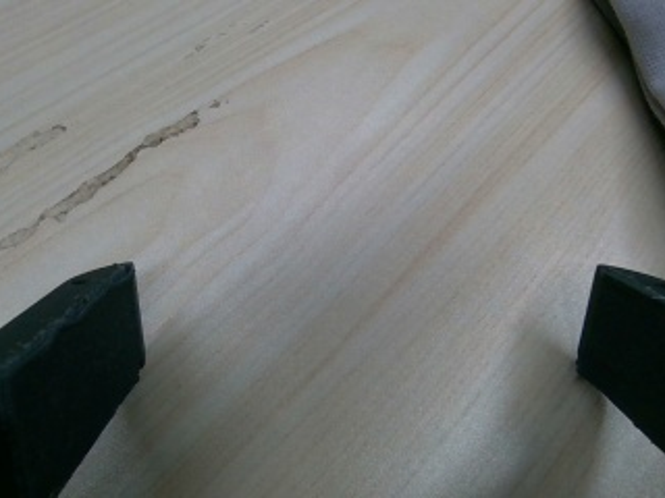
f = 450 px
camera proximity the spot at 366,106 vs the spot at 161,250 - the spot at 161,250
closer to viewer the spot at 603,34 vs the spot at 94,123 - the spot at 94,123
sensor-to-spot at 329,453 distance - 9.3 centimetres
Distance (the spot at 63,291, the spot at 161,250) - 3.9 centimetres
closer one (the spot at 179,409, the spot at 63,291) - the spot at 63,291
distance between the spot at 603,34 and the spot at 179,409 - 17.0 centimetres
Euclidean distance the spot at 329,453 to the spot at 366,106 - 9.4 centimetres
